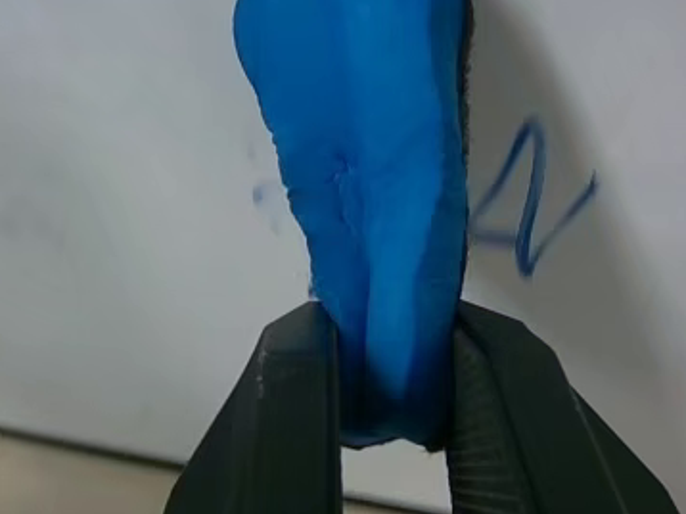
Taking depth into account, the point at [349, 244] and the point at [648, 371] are 7.4 centimeters apart.
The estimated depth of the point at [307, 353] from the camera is 7.8 centimeters.
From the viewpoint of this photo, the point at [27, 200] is 14.7 centimeters away.
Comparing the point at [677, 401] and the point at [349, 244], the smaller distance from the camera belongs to the point at [349, 244].
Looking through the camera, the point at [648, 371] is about 14.2 centimeters away.
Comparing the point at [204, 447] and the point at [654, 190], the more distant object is the point at [654, 190].
